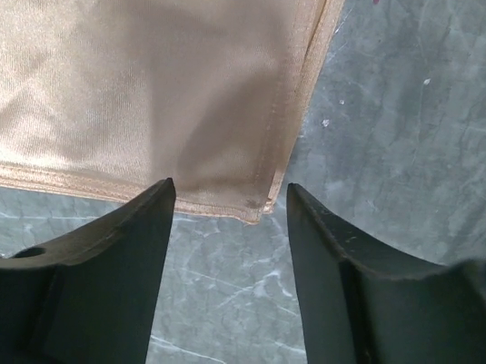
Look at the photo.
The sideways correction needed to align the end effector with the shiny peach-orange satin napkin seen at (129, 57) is 3.9 cm left.
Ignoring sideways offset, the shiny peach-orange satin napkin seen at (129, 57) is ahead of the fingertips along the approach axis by 3.3 cm.
